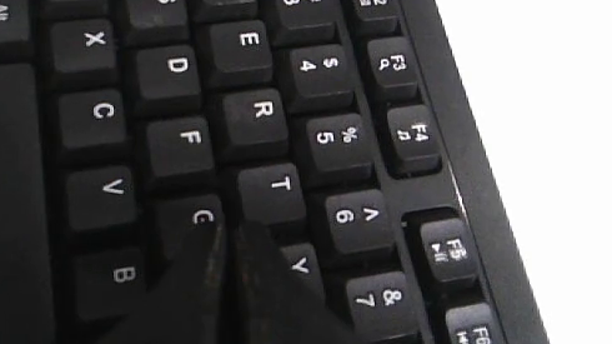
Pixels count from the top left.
Input: How far ahead along the tool axis is the keyboard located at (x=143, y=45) from the TCP in mm? Leave out the unit.
Output: 49
Input: Where is the keyboard vertically relative to where my hand is pointing, in the wrist camera image in mm?
Output: 39 up
Input: Gripper-to-space bar alignment offset, please. I need it in mm.
Output: 47 to the left; 3 up
